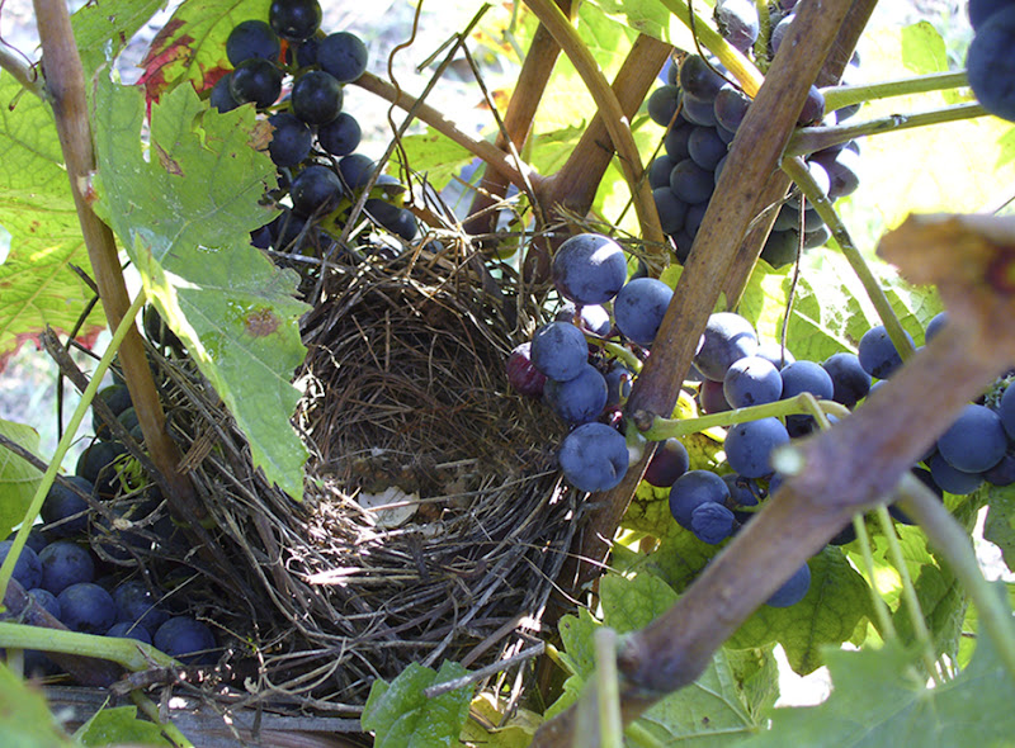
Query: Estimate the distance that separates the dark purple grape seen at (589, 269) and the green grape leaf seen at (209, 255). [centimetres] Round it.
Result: 8 cm
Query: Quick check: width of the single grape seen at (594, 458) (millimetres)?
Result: 14 mm
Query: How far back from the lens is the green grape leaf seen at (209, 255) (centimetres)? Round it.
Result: 28 cm
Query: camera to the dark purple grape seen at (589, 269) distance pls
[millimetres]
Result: 294 mm
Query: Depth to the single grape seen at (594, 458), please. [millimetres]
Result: 281 mm
